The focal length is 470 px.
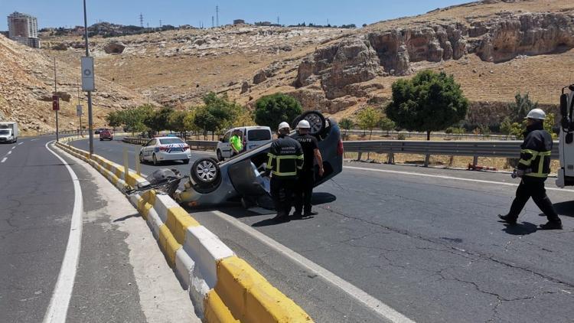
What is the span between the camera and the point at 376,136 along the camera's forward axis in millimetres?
53594

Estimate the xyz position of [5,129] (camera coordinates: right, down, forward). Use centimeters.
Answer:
(-3384, -382, 5675)

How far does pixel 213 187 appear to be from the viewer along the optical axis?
9305mm

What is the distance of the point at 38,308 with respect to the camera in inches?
179

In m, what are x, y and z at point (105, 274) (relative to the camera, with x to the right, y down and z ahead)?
(-2.14, 1.33, 5.57)

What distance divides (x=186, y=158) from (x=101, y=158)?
193 inches

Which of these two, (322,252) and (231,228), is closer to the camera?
(322,252)

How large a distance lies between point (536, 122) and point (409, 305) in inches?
162

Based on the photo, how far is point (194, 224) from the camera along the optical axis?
17.8 feet

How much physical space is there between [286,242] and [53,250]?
3320 millimetres

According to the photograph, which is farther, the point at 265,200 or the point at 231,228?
the point at 265,200

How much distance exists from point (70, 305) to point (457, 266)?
4.12 metres

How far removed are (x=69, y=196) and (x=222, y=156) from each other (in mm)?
14796

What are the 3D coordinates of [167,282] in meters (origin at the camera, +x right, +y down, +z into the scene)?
(-1.33, 1.34, 5.23)

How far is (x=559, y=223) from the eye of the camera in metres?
6.79

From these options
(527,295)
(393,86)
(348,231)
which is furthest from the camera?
(393,86)

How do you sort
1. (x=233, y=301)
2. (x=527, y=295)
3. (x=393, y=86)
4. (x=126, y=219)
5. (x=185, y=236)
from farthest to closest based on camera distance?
(x=393, y=86), (x=126, y=219), (x=185, y=236), (x=527, y=295), (x=233, y=301)

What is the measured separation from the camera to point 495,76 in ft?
253

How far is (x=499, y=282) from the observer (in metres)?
4.84

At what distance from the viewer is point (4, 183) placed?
16016mm

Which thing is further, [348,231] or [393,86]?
[393,86]

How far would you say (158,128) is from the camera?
2803 inches

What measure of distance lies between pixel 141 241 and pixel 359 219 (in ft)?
11.7
